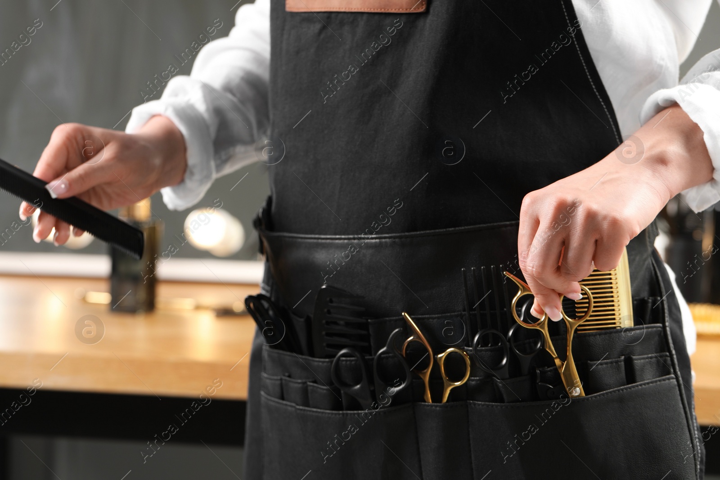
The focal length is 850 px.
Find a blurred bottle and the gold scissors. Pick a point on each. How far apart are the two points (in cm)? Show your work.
Blurred bottle: pixel (133, 270), depth ≈ 144.9 cm
Gold scissors: pixel (542, 326), depth ≈ 72.4 cm
Offset in the image plane ≈ 54.1 cm
Depth offset = 144.9 - 72.4 = 72.5 cm
Distance = √(offset in the image plane² + depth offset²) = √(54.1² + 72.5²) = 90.5 cm
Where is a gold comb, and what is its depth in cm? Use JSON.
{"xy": [608, 298], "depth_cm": 73.1}
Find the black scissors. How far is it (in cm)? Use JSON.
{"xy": [364, 384], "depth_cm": 77.9}
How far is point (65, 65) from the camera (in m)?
1.709
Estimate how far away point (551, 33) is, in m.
0.750
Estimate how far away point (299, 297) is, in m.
0.850
